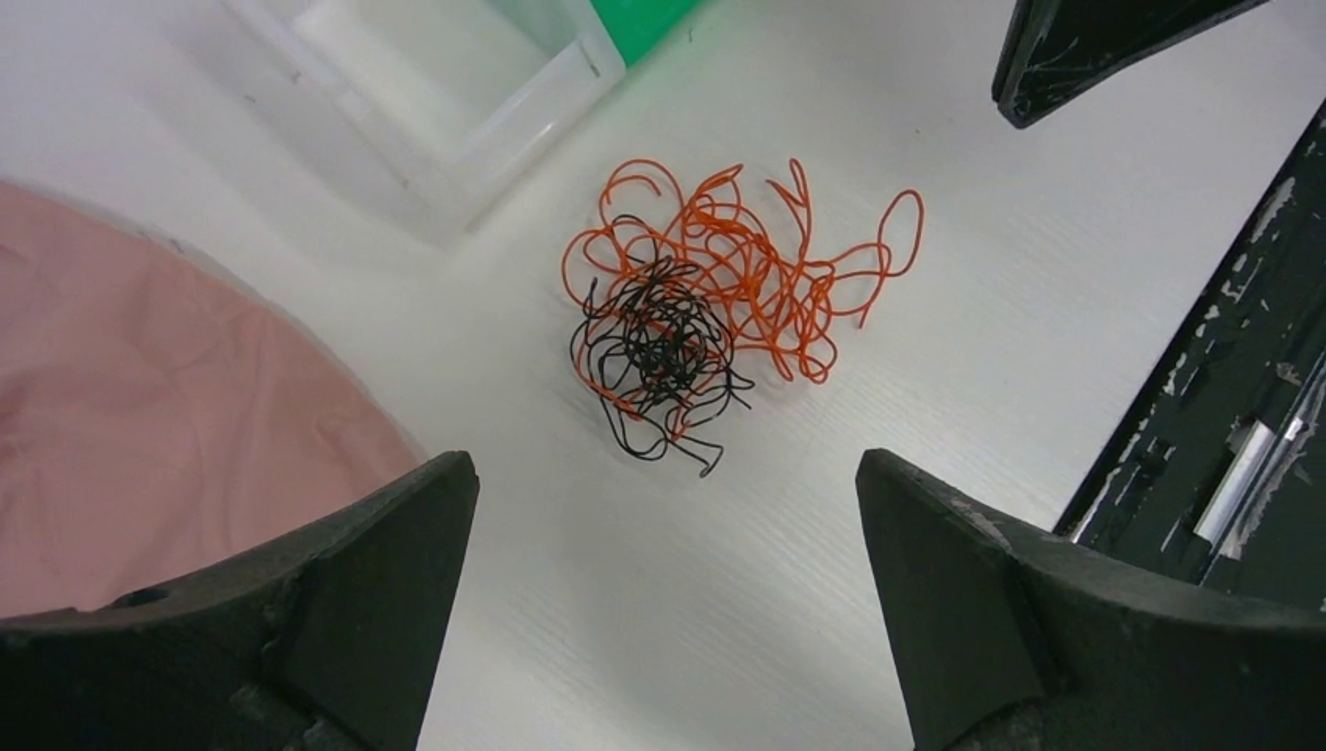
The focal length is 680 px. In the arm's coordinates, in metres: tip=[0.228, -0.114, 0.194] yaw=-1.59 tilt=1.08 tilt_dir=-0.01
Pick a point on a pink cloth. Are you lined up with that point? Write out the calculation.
Pink cloth: pixel (196, 437)
Going straight down, the gripper lands at: (677, 490)
Error right in the picture ≈ -0.231 m
Error up in the picture ≈ 0.026 m
Picture right, in the arm's axes = (cos(yaw), sin(yaw)) = (cos(-1.59), sin(-1.59)) = (-0.019, -1.000)
Picture up, in the arm's axes = (-sin(yaw), cos(yaw)) = (1.000, -0.019)
Move = error right × picture right + error up × picture up = -0.231 × (-0.019, -1.000) + 0.026 × (1.000, -0.019) = (0.030, 0.231) m
Target = tip + move = (0.228, -0.114) + (0.030, 0.231) = (0.258, 0.117) m
Length of the move = √(0.030² + 0.231²) = 0.233 m
Lined up (within 0.02 m)? 0.233 ≥ 0.02, so no
